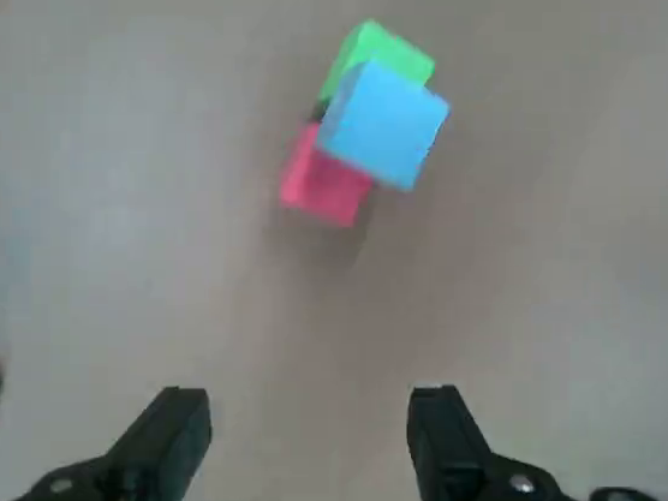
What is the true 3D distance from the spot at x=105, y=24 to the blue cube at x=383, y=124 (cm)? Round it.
23 cm
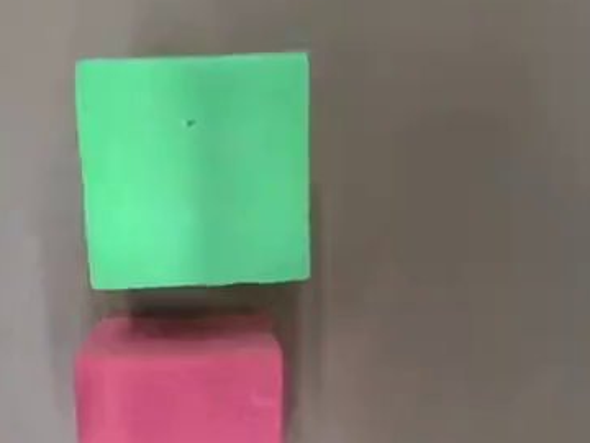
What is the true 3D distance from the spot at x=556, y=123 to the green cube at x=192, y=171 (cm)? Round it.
14 cm
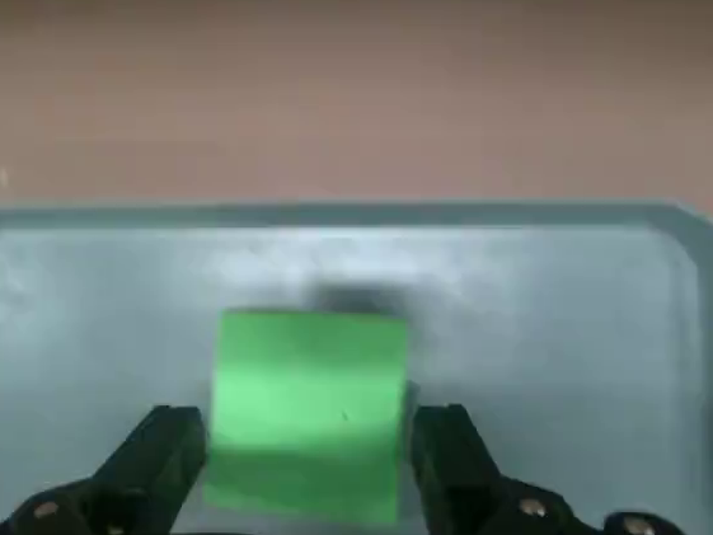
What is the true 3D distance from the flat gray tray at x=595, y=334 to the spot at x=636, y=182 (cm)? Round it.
7 cm
